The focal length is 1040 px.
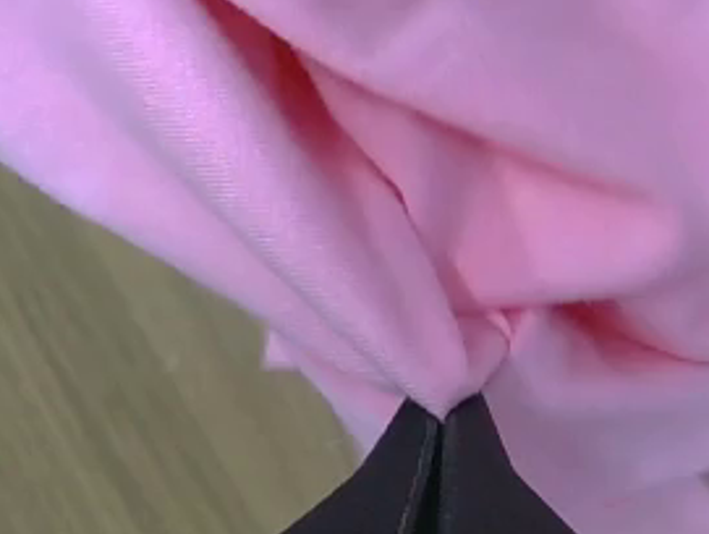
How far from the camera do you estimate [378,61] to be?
154 mm

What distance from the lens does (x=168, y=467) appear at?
0.994 ft

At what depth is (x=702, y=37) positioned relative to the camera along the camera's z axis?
0.202 metres

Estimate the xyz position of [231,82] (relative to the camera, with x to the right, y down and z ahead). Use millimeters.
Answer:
(-15, -23, 135)

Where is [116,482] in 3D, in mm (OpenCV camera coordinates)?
(-68, 63, 310)

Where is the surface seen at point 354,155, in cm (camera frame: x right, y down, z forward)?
(0.0, -1.6, 15.3)

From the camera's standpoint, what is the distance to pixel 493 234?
0.544ft

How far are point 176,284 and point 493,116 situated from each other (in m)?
0.155

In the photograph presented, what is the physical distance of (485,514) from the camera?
0.095 m

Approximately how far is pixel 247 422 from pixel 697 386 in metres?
0.130

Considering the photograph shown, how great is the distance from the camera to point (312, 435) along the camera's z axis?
28.6 centimetres

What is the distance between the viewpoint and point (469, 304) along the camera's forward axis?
16.2cm

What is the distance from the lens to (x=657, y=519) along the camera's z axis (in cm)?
24.1

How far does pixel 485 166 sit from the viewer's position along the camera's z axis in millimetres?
166

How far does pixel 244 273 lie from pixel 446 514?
0.066 m
